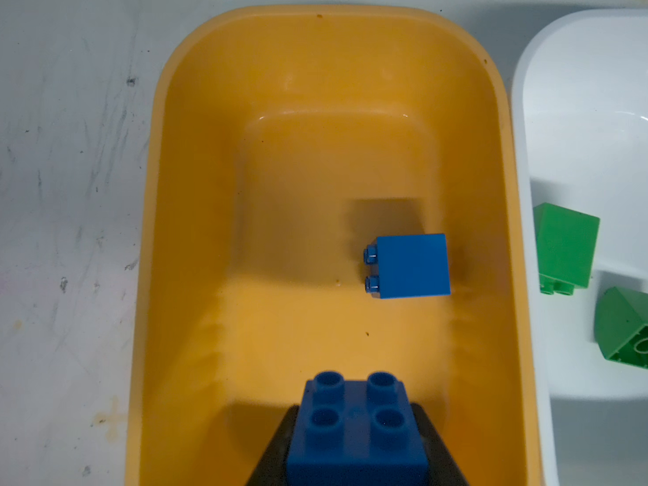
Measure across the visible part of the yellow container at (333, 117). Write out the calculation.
Real size ≈ 16.4 cm
Edge pixels: (142, 245), (522, 245)
Apparent size = 522 - 142 = 380 px
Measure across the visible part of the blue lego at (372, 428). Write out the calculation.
Real size ≈ 3.1 cm
Edge pixels: (293, 428), (417, 428)
Apparent size = 417 - 293 = 124 px
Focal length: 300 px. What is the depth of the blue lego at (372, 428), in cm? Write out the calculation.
Distance from the camera = focal length * real size / apparent size = 300 * 3.1 / 124 = 7.5 cm
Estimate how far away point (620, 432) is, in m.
0.182
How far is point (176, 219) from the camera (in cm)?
14.2
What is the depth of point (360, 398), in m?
0.087
